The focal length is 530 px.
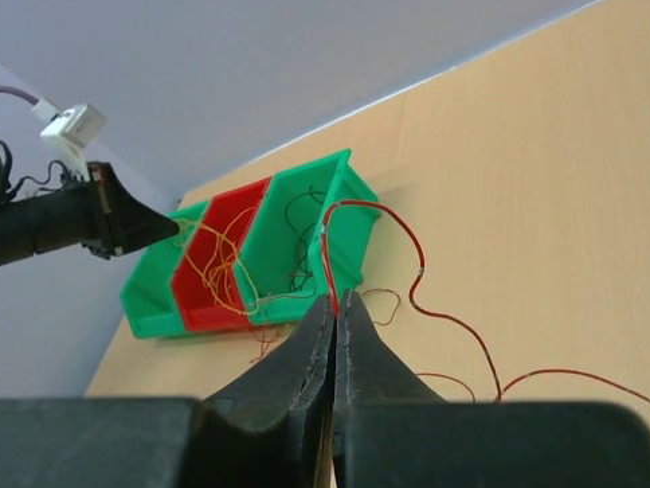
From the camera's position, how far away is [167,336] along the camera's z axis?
738mm

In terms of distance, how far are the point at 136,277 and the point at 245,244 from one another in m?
0.231

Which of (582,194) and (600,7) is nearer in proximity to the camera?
(582,194)

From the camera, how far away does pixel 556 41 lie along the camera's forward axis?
0.593 meters

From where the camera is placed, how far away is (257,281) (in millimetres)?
581

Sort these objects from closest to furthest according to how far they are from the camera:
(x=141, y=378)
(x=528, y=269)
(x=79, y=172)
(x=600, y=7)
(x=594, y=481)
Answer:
(x=594, y=481) → (x=528, y=269) → (x=79, y=172) → (x=600, y=7) → (x=141, y=378)

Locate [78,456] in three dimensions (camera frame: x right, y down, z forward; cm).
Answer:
(-1.5, 1.3, 3.3)

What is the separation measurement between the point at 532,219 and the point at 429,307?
120mm

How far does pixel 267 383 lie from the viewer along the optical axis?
0.085 meters

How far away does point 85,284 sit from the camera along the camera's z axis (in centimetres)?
89.4

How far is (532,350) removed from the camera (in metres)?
0.385

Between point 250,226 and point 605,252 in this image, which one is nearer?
point 605,252

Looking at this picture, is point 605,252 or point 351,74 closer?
point 605,252

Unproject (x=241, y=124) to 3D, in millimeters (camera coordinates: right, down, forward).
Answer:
(-138, -199, 889)

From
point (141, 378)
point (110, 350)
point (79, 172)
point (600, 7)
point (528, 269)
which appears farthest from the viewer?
point (110, 350)

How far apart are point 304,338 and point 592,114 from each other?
1.588 feet

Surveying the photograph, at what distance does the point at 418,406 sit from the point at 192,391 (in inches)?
24.85

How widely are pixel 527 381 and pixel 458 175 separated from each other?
0.252 meters

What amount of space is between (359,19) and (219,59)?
226 millimetres

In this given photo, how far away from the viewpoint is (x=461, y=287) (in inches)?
18.30

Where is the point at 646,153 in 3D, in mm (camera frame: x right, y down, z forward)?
(269, -75, 425)

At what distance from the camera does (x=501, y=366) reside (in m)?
0.394

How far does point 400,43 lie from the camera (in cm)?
70.5
